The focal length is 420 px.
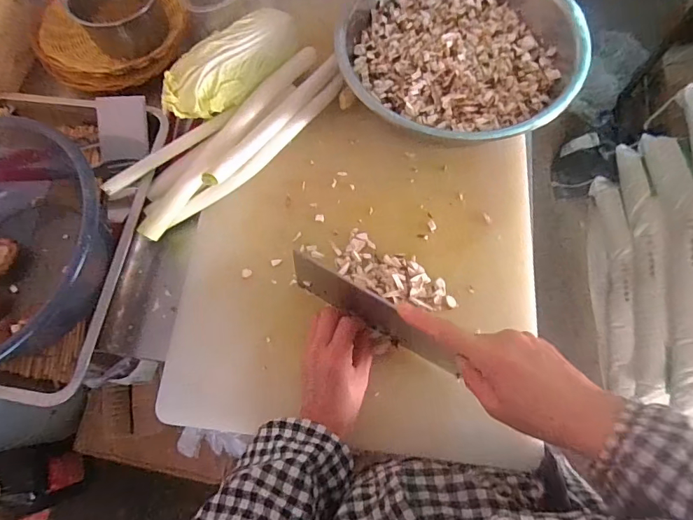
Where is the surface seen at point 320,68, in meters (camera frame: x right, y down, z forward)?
(-0.036, -0.264, 0.577)

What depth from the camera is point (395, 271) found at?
50.9 cm

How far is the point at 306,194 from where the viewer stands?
0.55 metres

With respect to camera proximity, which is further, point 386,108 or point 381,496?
point 386,108

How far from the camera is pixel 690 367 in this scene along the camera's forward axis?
0.99 m

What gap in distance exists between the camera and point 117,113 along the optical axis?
0.56 m

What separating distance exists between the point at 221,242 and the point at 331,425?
0.26 metres

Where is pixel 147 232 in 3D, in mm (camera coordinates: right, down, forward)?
(-247, -34, 509)

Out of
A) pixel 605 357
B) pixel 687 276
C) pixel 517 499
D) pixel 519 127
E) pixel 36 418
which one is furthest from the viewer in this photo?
pixel 605 357

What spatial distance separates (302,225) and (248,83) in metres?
0.20

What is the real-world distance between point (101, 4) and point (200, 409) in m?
0.59

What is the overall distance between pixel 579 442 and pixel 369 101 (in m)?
0.40

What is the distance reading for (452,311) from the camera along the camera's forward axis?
1.643 ft

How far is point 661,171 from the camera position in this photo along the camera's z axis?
3.888 feet

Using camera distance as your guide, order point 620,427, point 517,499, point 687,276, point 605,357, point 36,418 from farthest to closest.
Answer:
point 605,357 > point 687,276 > point 36,418 > point 517,499 > point 620,427

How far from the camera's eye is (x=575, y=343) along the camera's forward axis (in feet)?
4.36

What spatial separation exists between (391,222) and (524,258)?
0.17 m

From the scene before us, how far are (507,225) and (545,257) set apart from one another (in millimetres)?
938

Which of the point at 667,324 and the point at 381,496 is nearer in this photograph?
the point at 381,496

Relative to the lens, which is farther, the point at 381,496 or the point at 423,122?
the point at 423,122

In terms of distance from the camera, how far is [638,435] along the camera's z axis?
29.2 cm

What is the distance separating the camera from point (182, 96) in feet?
1.71

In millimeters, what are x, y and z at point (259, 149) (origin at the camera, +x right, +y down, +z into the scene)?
(-116, -147, 552)
